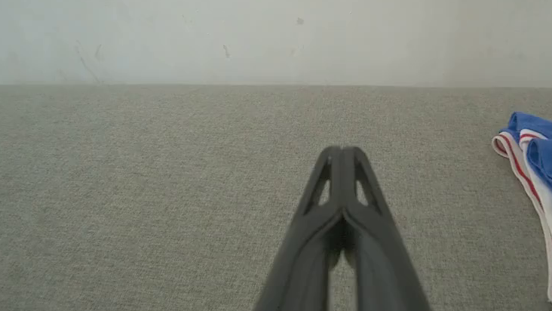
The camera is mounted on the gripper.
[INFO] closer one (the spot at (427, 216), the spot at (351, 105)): spot at (427, 216)
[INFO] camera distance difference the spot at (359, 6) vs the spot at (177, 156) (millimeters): 151
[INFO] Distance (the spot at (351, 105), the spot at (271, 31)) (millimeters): 230
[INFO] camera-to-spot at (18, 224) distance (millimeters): 298
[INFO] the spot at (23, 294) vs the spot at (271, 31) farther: spot at (271, 31)
